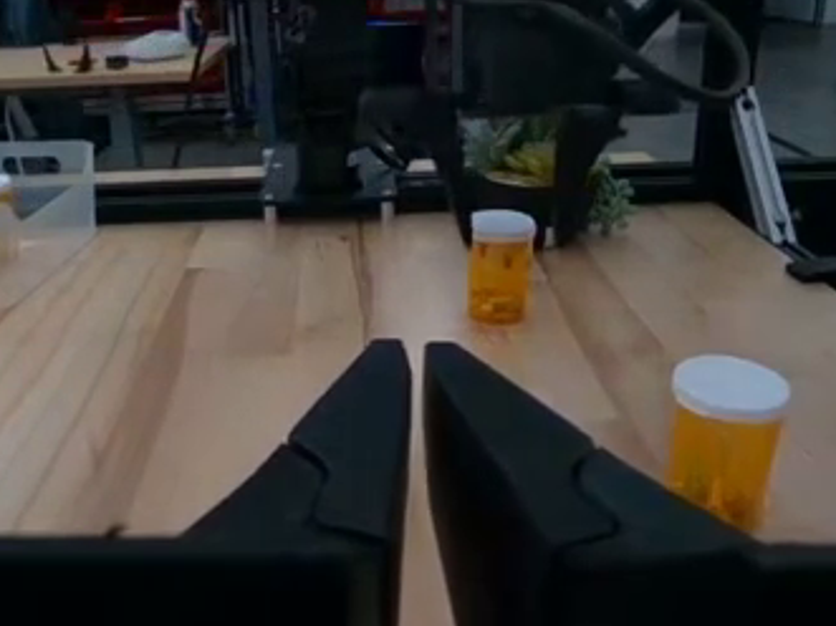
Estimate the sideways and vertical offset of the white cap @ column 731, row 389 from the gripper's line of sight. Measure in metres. 0.146m to the right and 0.117m down should do it.
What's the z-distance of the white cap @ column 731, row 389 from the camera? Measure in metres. 0.337m from the camera.
